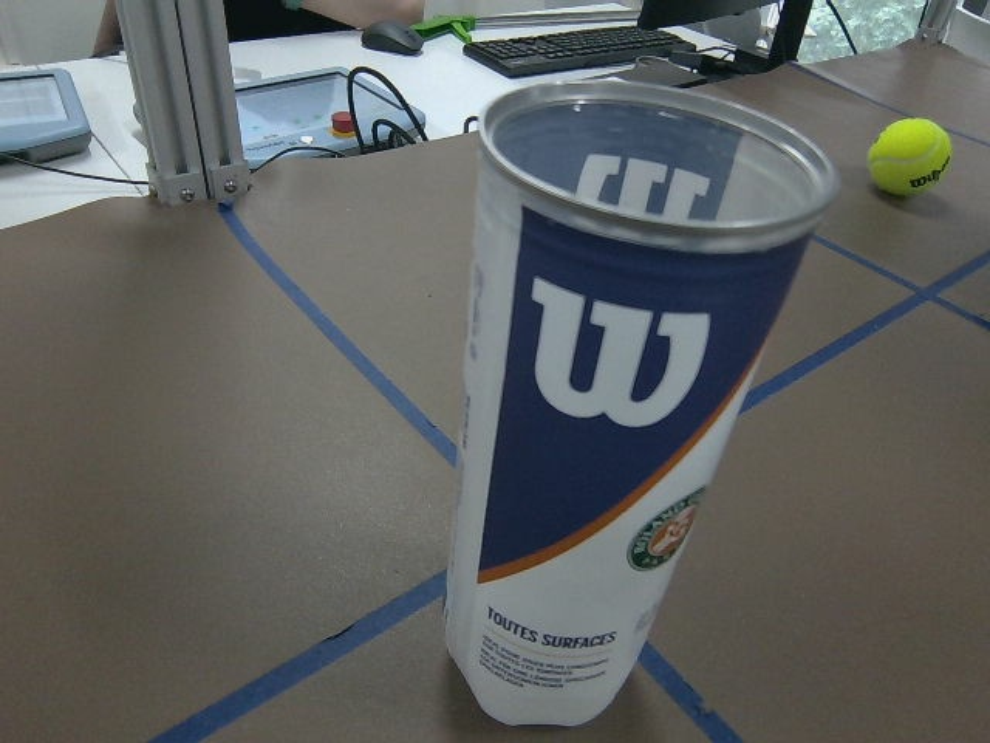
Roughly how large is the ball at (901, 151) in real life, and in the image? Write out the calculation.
True size ≈ 6.4 cm
Edge pixels: (879, 136), (939, 177)
Size in the image = √((939 - 879)² + (177 - 136)²) = 73 px
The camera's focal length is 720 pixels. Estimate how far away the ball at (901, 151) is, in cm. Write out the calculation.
Distance from the camera = focal length · true size / size in the image = 720 · 6.4 / 73 = 63.1 cm
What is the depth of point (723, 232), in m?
0.128
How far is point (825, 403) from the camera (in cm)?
42.8
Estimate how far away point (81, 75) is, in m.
0.991
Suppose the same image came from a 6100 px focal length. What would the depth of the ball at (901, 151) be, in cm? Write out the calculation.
Distance from the camera = focal length · true size / size in the image = 6100 · 6.4 / 73 = 534.8 cm
